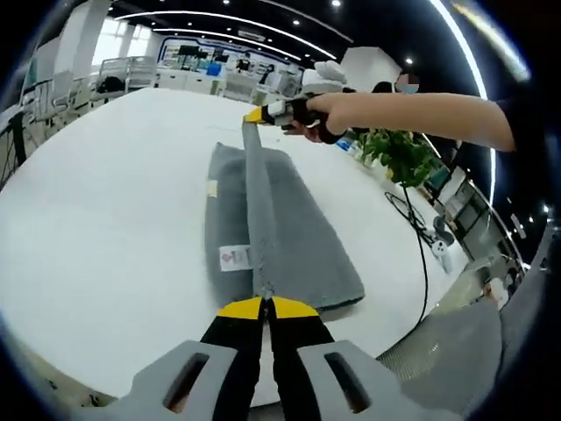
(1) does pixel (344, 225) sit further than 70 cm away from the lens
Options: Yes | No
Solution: No
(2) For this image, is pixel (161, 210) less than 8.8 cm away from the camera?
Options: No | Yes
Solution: No
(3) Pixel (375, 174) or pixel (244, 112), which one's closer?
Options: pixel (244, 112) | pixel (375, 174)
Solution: pixel (244, 112)
